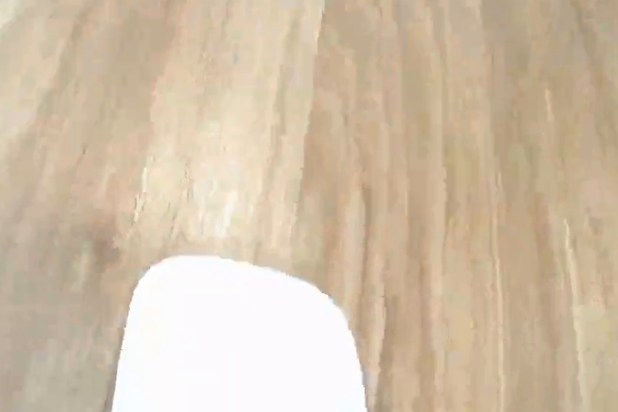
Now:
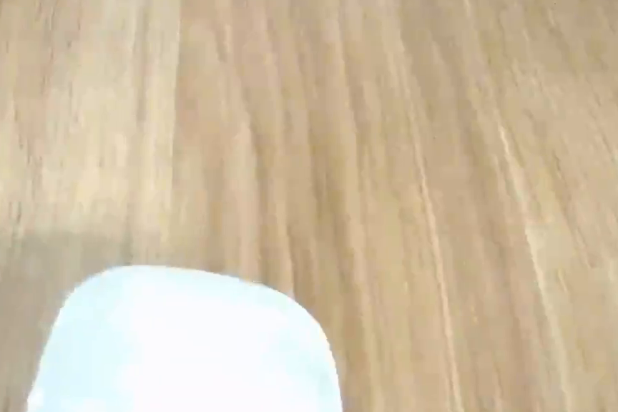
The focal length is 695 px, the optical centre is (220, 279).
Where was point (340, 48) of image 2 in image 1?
[441, 129]
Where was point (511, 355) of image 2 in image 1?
[547, 405]
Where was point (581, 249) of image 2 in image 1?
[614, 330]
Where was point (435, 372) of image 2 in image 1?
[486, 406]
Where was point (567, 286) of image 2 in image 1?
[599, 358]
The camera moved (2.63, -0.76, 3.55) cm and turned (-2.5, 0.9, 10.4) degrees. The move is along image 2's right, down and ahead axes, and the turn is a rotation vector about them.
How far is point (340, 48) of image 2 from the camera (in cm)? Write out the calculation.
In image 1: (441, 129)
Lens distortion: small
Without the rotation = (441, 129) rotated by (2.5, -0.9, -10.4) degrees = (398, 61)
Disparity in x = 398 - 340 = 58 px
Pixels from centre = 398 - 220 = 178 px
Depth = (focal length * move right - pixels from centre * move ahead) / disparity = (695 * 2.63 - 178 * 3.55) / 58 = (1827.85 - 631.9) / 58 = 1195.95 / 58 = 20.6 cm
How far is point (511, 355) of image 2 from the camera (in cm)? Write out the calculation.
In image 1: (547, 405)
Lens distortion: too large to triangulate
Depth: about 16.1 cm
